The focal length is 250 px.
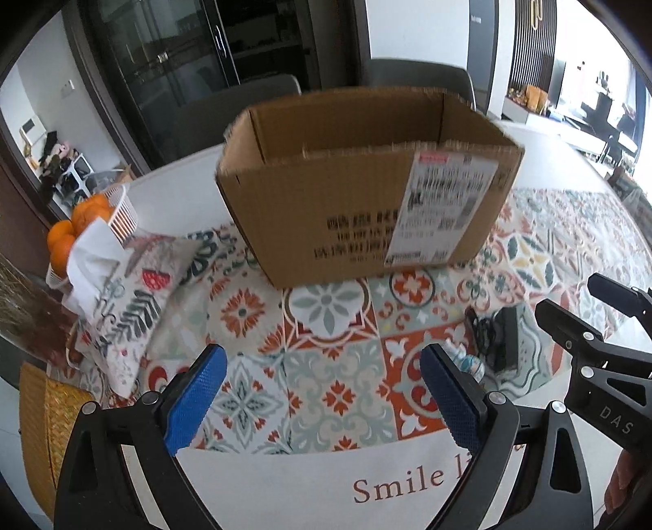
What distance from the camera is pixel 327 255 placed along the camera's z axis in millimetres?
224

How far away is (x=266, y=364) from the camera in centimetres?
23.3

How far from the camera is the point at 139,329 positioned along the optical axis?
0.229 metres

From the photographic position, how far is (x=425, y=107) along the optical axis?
0.744ft

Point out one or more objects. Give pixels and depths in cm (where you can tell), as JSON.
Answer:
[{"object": "adapter", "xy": [503, 338], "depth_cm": 18.7}, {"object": "woven mat", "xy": [41, 424]}, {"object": "figurine", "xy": [465, 359], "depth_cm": 18.6}, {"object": "printed cover", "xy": [122, 285], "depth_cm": 22.8}, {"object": "open cardboard box", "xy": [367, 196], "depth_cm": 16.8}]

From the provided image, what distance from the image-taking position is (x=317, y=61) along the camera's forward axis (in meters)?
1.083

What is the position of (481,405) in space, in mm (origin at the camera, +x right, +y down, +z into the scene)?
(52, 42, 62)

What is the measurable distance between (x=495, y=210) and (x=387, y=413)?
8.19 inches

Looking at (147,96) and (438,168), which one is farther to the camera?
(147,96)

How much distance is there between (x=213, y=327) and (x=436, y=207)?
255mm

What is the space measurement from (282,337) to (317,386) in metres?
0.061

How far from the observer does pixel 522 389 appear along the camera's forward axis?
0.579 ft

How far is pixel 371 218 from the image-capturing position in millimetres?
188

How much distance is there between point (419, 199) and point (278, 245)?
11.9 centimetres

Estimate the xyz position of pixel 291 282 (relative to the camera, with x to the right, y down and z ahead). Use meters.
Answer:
(-0.033, 0.006, 0.261)

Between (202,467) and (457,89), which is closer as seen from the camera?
(202,467)

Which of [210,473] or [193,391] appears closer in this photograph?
[193,391]

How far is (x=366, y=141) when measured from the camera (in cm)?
27.0
